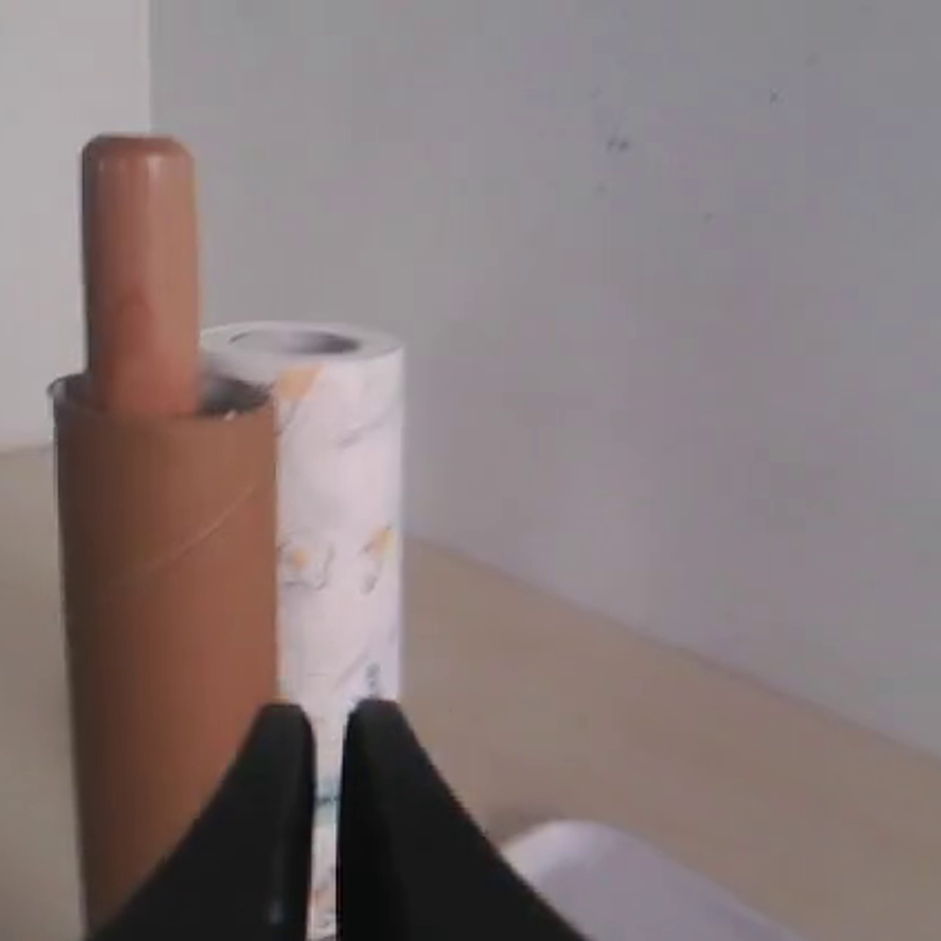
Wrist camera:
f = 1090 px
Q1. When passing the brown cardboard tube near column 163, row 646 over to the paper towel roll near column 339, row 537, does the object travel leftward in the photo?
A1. No.

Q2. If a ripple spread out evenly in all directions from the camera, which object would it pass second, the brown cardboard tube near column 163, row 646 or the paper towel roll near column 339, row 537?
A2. The paper towel roll.

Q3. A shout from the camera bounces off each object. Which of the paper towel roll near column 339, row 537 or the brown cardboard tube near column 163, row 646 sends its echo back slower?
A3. The paper towel roll.

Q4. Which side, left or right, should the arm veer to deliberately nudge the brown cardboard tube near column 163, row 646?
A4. Left.

